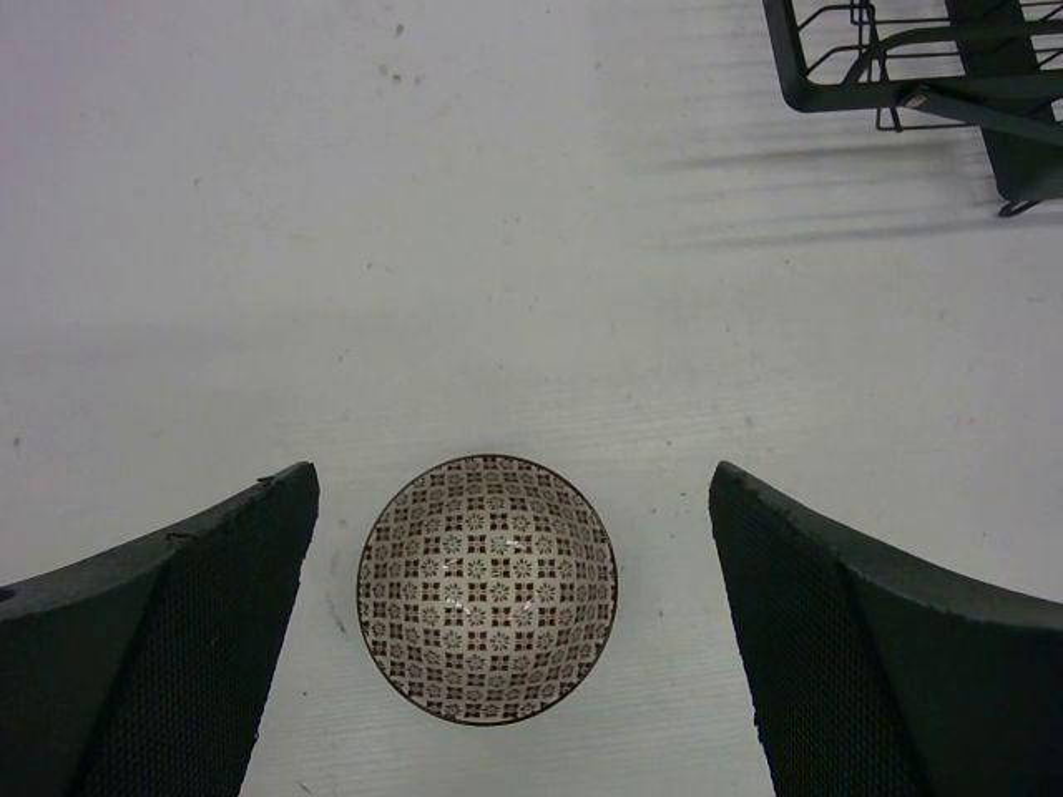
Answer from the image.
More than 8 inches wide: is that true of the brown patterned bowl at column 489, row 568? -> no
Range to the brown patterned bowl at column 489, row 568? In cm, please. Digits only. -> 33.8
